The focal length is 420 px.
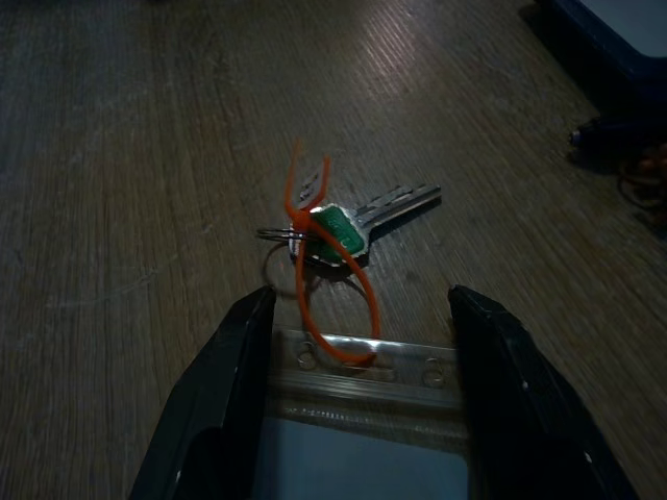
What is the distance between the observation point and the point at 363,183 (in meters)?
0.15

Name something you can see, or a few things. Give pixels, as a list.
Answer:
- clear badge sleeve [364, 370]

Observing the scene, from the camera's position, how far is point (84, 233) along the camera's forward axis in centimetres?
15.1

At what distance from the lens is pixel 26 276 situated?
143mm

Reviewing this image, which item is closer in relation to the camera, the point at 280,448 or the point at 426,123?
the point at 280,448

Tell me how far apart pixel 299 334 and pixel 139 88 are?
0.15m

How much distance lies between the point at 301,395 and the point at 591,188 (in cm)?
11.9

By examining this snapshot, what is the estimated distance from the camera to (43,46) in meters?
0.23

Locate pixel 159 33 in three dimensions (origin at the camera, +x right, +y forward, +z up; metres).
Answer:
(-0.095, 0.222, 0.119)

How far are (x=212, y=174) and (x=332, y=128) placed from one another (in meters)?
0.05

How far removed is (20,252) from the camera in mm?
149

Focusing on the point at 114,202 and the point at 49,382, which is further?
the point at 114,202

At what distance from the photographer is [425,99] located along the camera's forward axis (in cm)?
17.6

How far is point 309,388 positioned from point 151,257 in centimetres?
7.3

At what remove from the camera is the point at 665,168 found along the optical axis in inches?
5.13

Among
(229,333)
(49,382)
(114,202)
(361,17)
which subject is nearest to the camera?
(229,333)

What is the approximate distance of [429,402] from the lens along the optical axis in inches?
4.28

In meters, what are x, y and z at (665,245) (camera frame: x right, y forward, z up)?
(0.104, 0.129, 0.002)
